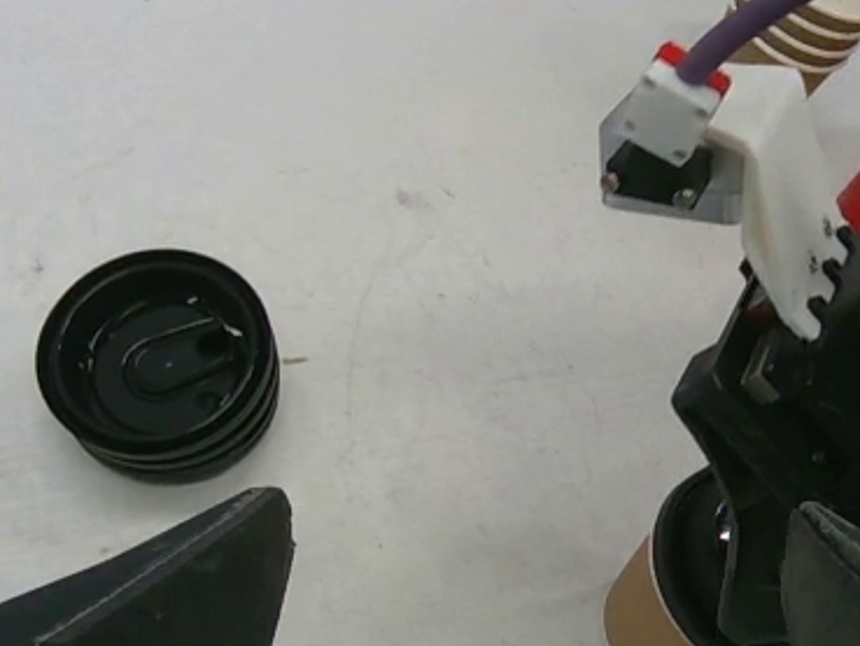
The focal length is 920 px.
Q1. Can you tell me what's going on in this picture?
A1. A stack of black lids sits on a white surface, with a black-lidded brown cup and robotic hardware at the right, and stacked brown cups in the top right corner.

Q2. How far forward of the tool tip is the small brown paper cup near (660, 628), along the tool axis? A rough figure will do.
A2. The small brown paper cup near (660, 628) is 3 inches ahead.

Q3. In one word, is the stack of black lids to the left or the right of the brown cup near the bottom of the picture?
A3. Left

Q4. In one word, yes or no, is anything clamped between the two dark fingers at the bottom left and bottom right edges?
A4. No

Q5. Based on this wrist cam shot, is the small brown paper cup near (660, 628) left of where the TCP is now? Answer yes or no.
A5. no

